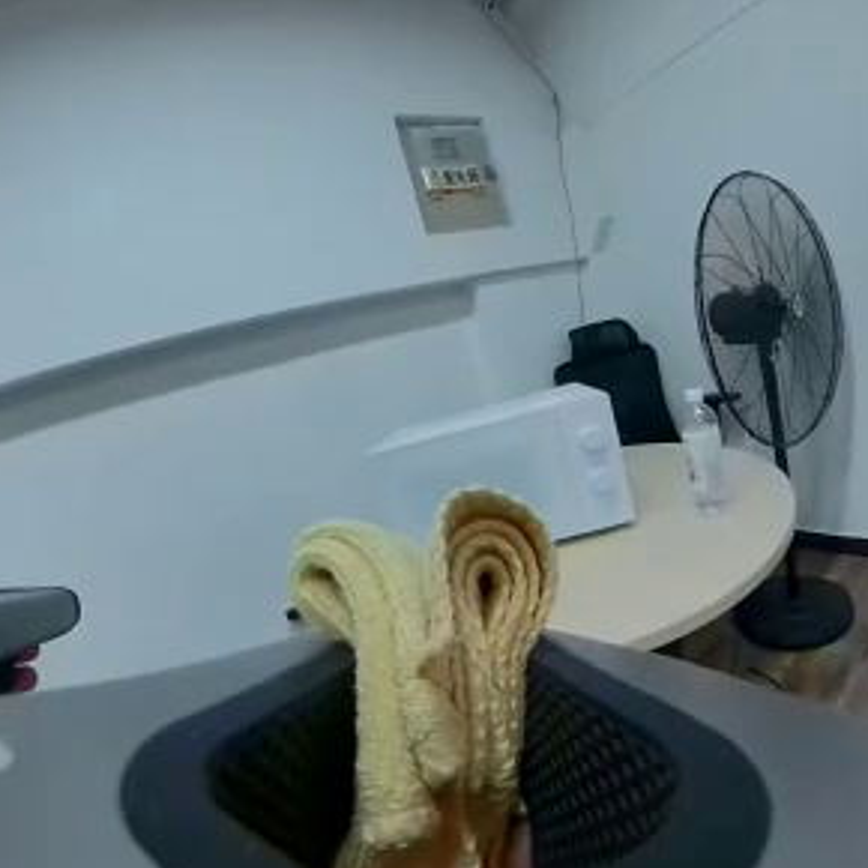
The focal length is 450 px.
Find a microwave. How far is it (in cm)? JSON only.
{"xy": [552, 453], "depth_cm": 78.5}
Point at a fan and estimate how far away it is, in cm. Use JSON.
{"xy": [764, 270], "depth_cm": 108.9}
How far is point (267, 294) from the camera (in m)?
1.465
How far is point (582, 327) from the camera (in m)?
2.018
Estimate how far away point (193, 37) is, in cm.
131.7
